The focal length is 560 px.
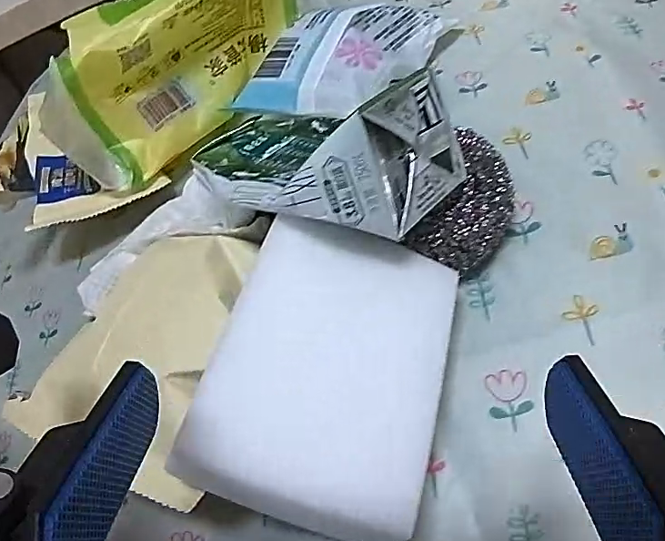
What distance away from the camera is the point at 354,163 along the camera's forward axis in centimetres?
17.1

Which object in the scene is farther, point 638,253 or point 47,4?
point 47,4

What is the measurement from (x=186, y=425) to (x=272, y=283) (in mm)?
52

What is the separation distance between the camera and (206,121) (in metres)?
0.313

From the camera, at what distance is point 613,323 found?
0.628 ft

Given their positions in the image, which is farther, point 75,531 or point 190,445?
point 190,445

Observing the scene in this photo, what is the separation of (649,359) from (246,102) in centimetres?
22.3

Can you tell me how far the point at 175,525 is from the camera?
206 millimetres

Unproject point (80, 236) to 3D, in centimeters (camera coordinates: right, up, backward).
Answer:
(-15.9, 1.9, -33.0)

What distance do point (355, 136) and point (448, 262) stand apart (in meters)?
0.063

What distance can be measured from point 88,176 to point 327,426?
0.702ft

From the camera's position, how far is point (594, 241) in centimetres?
21.2

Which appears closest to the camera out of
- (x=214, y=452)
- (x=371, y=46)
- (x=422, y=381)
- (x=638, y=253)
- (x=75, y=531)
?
(x=75, y=531)

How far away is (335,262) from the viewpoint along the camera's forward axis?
7.23 inches

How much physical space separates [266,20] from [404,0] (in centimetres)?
10.3

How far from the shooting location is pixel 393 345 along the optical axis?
0.581 feet

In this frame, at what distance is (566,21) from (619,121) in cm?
9.3

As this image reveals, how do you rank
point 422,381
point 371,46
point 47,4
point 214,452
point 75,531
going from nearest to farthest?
point 75,531, point 214,452, point 422,381, point 371,46, point 47,4

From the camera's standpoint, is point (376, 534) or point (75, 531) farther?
point (376, 534)

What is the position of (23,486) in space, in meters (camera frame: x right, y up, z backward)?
(-0.048, -0.035, -0.074)

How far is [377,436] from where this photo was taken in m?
0.162

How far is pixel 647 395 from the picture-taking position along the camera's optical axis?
0.173 metres

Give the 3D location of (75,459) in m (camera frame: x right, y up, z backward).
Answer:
(-0.042, -0.032, -0.083)
